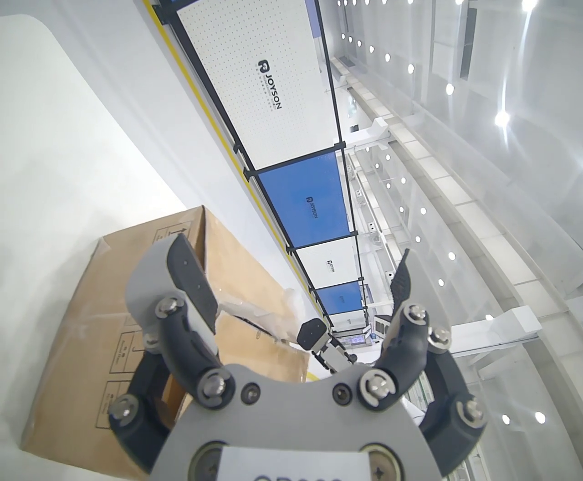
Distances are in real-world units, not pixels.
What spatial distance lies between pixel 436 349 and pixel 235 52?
91.83 inches

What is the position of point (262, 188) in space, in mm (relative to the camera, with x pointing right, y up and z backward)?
(-434, 651, -2697)

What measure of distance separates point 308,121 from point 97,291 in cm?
230.9

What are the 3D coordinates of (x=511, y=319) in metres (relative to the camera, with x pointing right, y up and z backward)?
(3.950, -1.452, -3.744)

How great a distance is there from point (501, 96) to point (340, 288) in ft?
15.642

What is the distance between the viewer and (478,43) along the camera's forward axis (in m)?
3.704

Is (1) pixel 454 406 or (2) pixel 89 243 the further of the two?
(2) pixel 89 243

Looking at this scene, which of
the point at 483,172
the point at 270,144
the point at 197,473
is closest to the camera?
the point at 197,473

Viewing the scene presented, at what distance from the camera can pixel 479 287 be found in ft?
15.994

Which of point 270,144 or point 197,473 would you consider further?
point 270,144

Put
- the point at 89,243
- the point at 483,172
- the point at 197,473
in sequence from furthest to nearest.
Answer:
the point at 483,172
the point at 89,243
the point at 197,473

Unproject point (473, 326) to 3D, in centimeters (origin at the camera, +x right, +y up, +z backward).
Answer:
(370.1, -182.5, -441.2)

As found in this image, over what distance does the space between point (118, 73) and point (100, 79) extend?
0.527 feet

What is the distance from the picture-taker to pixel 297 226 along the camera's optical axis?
3217 millimetres

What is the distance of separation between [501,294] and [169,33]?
6.671 meters

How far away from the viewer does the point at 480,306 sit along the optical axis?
15.831 feet

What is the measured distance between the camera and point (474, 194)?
4.928 metres

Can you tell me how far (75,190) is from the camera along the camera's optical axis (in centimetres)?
26.0

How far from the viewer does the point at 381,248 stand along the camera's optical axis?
6.327 meters

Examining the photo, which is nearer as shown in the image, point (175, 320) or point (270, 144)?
point (175, 320)

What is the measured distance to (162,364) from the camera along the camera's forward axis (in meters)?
0.079

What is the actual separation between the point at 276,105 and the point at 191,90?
73.4 cm

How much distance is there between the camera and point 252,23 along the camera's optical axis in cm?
157.2
